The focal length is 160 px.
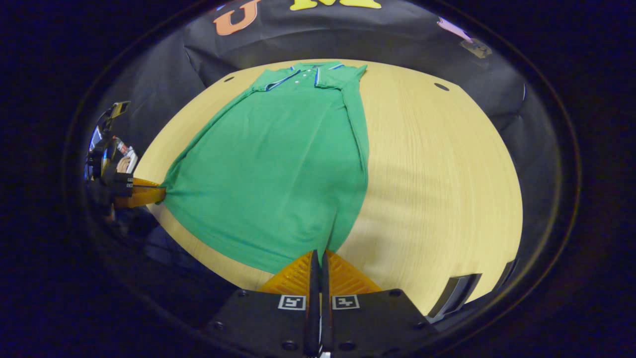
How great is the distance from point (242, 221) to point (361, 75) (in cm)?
46.0

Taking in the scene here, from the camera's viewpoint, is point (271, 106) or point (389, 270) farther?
point (271, 106)

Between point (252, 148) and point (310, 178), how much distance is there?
0.366 ft

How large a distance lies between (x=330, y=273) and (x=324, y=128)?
0.206m

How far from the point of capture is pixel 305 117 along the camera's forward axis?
243mm

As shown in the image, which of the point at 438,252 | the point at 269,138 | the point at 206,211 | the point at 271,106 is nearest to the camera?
the point at 438,252

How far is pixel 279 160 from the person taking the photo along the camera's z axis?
0.203 meters

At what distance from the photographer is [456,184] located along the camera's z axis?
6.11 inches

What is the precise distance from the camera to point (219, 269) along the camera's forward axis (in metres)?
0.140

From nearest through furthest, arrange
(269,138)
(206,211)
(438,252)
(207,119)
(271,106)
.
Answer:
(438,252), (206,211), (269,138), (271,106), (207,119)

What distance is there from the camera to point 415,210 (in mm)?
150

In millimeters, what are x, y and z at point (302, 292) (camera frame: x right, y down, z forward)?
(-9, 74, 74)

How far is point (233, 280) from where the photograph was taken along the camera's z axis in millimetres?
132

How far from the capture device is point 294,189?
7.08 inches

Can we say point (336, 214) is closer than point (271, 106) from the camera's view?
Yes

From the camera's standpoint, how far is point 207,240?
15.9cm

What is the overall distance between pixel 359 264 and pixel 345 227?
0.145 ft

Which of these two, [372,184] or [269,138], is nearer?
[372,184]

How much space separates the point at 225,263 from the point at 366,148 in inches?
9.37

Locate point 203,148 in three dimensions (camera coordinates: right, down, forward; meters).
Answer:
(-0.223, -0.076, 0.245)

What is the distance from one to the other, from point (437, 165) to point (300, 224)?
0.195 metres

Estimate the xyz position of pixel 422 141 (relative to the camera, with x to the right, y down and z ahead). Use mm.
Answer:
(155, -71, 195)

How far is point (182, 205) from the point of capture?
0.607 feet
